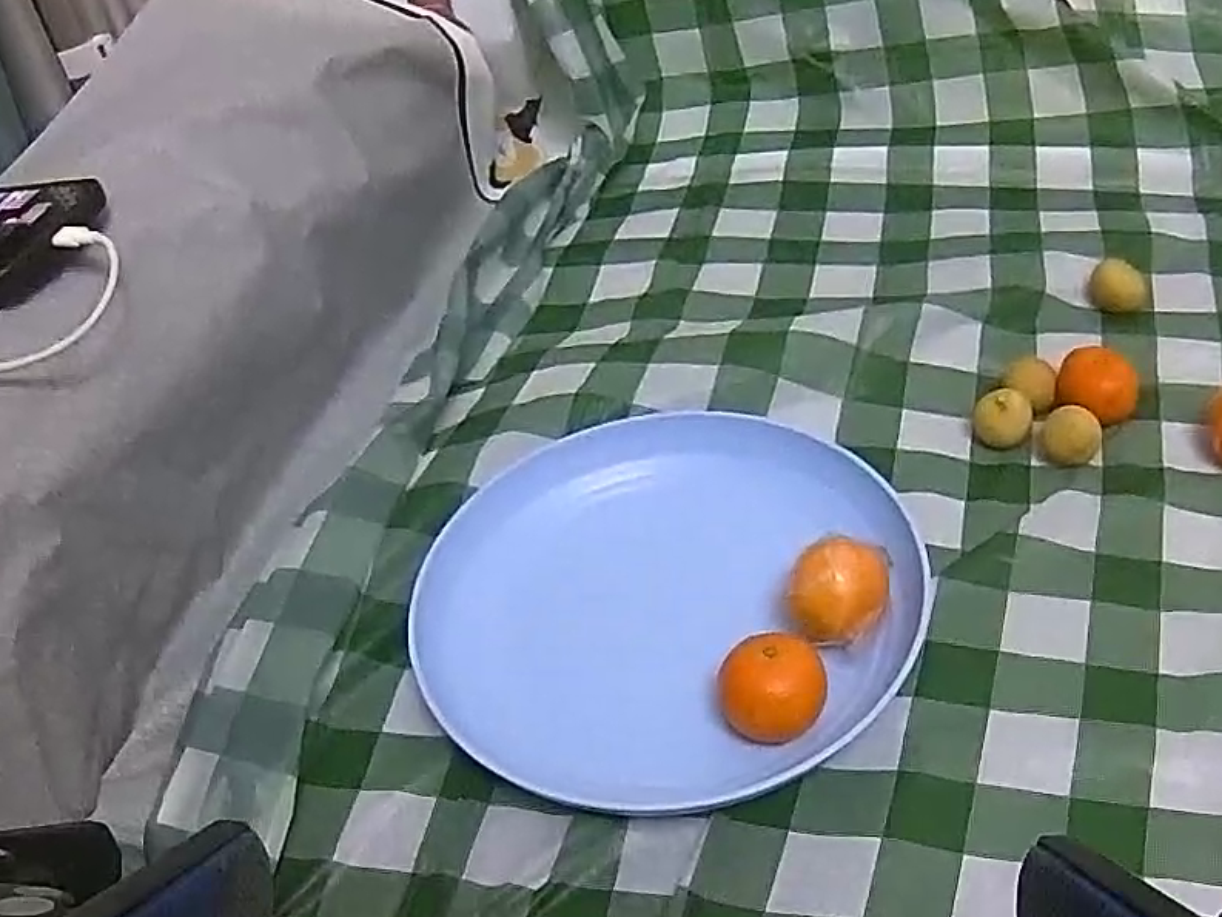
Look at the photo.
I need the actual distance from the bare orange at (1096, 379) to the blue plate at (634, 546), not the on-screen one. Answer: Approx. 21.8 cm.
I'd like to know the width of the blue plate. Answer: Approx. 19.6 cm.
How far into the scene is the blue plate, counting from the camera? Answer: Approx. 47.5 cm.
